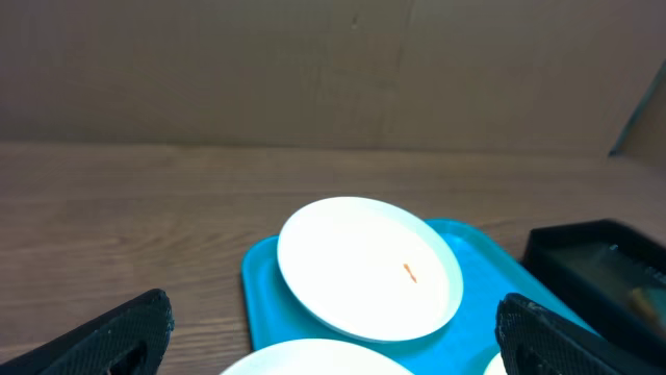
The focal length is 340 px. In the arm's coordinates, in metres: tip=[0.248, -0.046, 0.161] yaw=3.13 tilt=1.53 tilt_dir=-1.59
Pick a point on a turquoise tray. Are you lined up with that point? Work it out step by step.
Turquoise tray: at (459, 349)
Going straight down, the gripper lands: below the image
Error right in the image ~ 0.140 m
Error up in the image ~ 0.123 m
Image right, in the arm's axes = (cos(yaw), sin(yaw)) = (cos(3.13), sin(3.13)) = (-1.000, 0.012)
Image up, in the arm's axes = (-sin(yaw), cos(yaw)) = (-0.012, -1.000)
Move = error right * image right + error up * image up = 0.140 * (-1.000, 0.012) + 0.123 * (-0.012, -1.000) = (-0.141, -0.121) m
Goal = tip + move = (0.248, -0.046) + (-0.141, -0.121) = (0.107, -0.167) m
Distance to move = sqrt((-0.141)**2 + (-0.121)**2) = 0.186 m
Lined up (within 0.02 m)? 0.186 >= 0.02, so no
